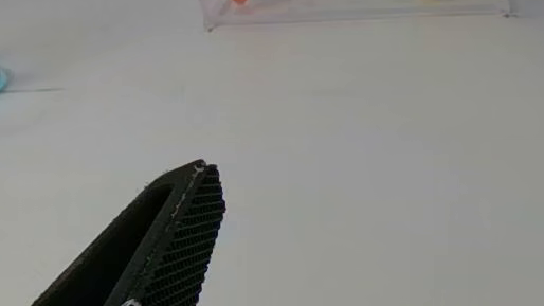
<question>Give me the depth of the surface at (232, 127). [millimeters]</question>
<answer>Relative to the camera, the surface at (232, 127) sits at a depth of 433 mm.</answer>
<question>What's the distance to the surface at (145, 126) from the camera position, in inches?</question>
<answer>The camera sees the surface at (145, 126) at a depth of 17.8 in.</answer>
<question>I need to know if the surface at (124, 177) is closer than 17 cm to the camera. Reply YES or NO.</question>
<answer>NO</answer>
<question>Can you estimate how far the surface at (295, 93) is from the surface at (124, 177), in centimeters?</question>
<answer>Straight-line distance, the surface at (124, 177) to the surface at (295, 93): 11.9 cm.</answer>
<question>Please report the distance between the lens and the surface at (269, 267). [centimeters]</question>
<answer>The camera is separated from the surface at (269, 267) by 32.2 cm.</answer>
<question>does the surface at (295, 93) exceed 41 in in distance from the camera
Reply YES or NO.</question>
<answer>NO</answer>
